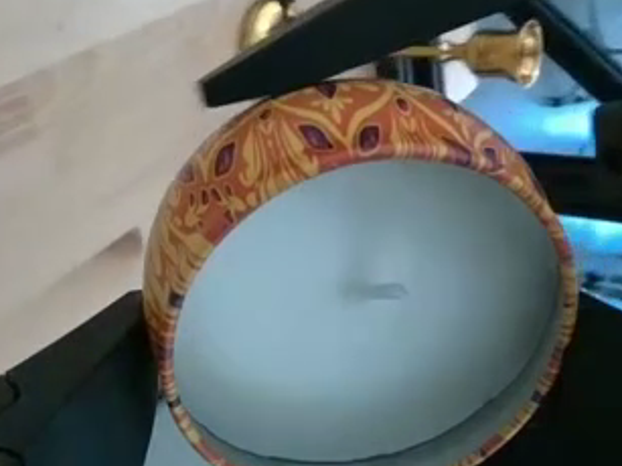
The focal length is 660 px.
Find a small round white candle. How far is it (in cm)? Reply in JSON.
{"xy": [367, 311], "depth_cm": 9.4}
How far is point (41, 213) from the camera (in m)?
0.301
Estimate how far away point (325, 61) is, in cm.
9.1
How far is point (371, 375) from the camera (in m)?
0.098
